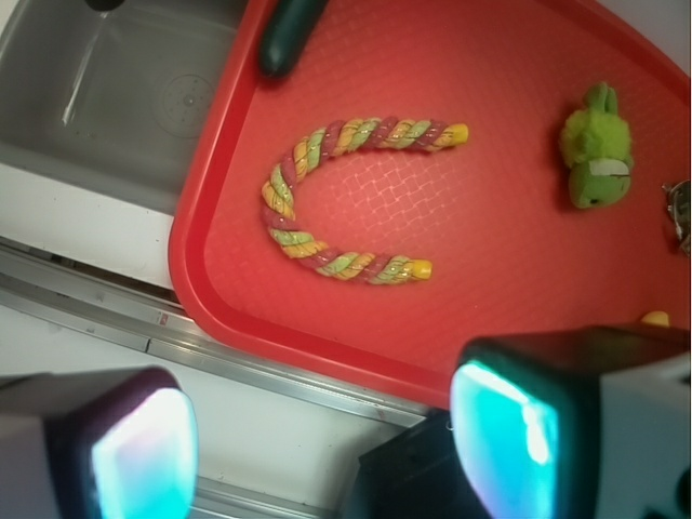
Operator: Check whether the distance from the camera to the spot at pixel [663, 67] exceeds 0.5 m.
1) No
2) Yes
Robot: 1
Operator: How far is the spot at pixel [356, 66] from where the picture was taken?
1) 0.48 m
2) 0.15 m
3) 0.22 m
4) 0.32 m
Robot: 3
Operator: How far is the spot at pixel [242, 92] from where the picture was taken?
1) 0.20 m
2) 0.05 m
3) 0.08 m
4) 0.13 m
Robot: 1
